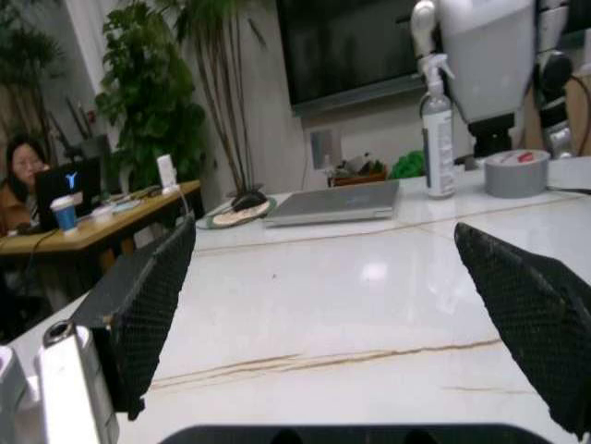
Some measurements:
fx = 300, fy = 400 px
The spot at pixel (285, 309) and the spot at pixel (174, 415): which is further from the camera?
A) the spot at pixel (174, 415)
B) the spot at pixel (285, 309)
=> B
The spot at pixel (251, 28) and the spot at pixel (20, 243): which is further from the camera?
A) the spot at pixel (251, 28)
B) the spot at pixel (20, 243)
=> A
The spot at pixel (62, 67) and the spot at pixel (186, 308): which is further from the camera?
A) the spot at pixel (186, 308)
B) the spot at pixel (62, 67)
=> B
How far from the camera would you say the spot at pixel (572, 198) is?
A) 19.8 in
B) 9.8 in
C) 40.2 in
D) 81.6 in
=> A
How far is the spot at pixel (20, 243) away from the spot at pixel (186, 308)?
A) 39.5 in
B) 139.4 in
C) 91.6 in
D) 60.2 in
=> D
